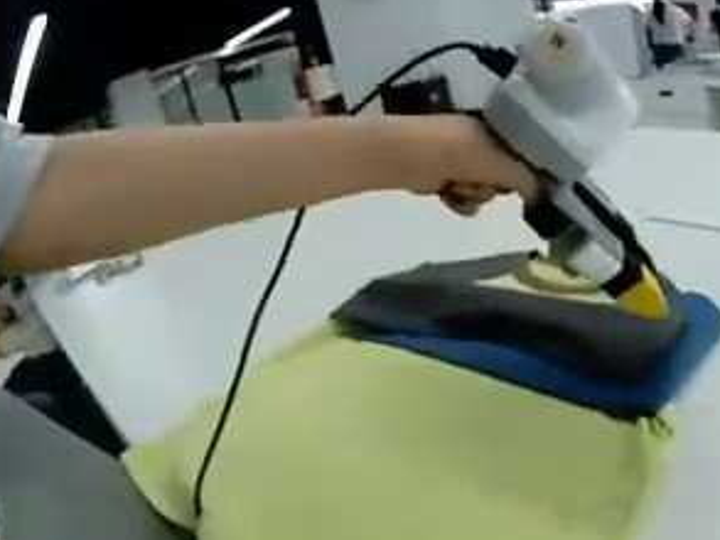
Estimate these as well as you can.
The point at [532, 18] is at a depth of 3.182m.
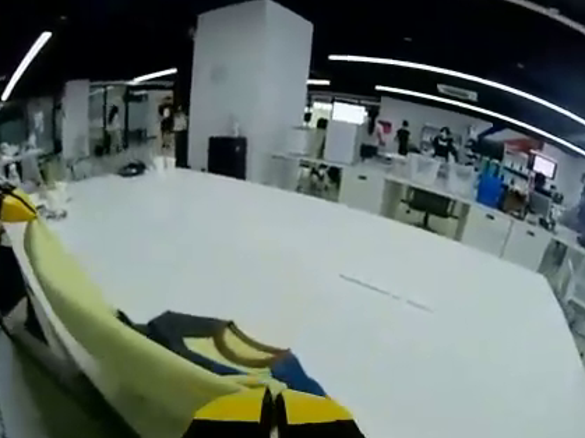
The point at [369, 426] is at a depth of 0.319m.
